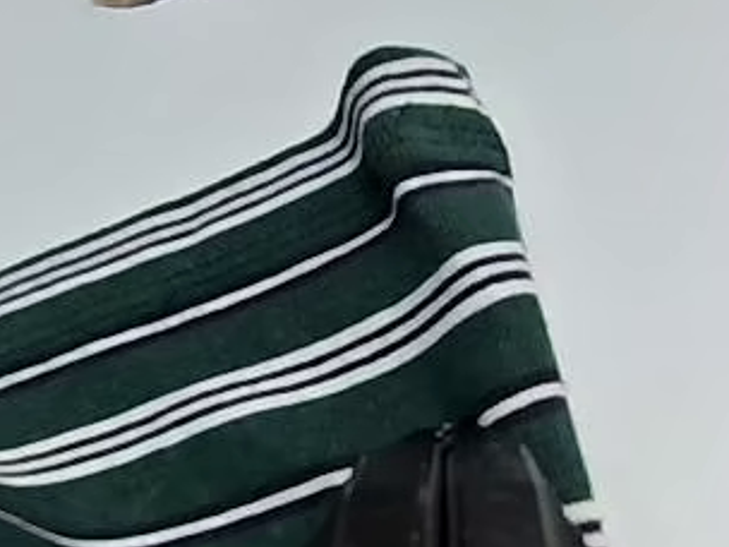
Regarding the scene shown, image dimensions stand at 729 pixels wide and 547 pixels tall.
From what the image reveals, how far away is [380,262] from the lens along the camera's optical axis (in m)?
0.130

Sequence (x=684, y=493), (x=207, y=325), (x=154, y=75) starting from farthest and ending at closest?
1. (x=154, y=75)
2. (x=207, y=325)
3. (x=684, y=493)

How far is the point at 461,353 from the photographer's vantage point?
0.109m

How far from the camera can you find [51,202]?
0.204 meters

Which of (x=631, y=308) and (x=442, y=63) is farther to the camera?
(x=442, y=63)

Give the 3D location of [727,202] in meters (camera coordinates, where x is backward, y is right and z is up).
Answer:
(-0.127, 0.066, 0.013)

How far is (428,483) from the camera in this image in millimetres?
77

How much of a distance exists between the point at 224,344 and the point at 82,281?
4.0cm

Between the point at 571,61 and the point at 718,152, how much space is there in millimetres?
42

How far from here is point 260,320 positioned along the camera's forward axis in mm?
134

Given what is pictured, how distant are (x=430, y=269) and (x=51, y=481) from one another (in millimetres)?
74

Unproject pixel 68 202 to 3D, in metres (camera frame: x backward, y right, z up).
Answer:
(-0.201, -0.073, 0.017)

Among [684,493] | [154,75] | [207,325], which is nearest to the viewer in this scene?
[684,493]

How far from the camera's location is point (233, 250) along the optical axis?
145 mm

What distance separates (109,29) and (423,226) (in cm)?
16.4

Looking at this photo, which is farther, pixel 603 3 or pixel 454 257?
pixel 603 3

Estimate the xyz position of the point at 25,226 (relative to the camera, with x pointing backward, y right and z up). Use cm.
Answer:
(-20.2, -8.4, 1.1)

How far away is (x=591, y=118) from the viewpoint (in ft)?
0.489

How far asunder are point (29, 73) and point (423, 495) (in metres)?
0.226

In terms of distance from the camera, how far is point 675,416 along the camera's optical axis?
0.106m

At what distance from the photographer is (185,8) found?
24.6 centimetres

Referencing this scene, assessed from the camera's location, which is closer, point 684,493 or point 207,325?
point 684,493
